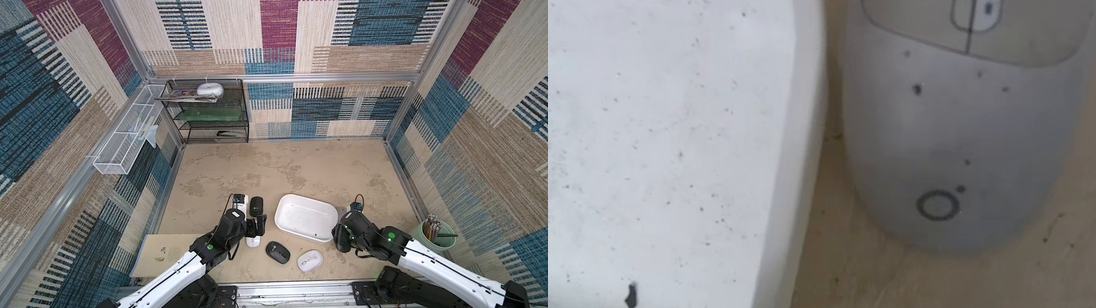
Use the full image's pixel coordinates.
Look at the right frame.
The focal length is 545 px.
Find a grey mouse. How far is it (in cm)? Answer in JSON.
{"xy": [971, 53], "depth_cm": 13.1}
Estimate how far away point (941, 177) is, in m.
0.144
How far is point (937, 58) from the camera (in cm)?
13.3
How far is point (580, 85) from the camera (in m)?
0.205
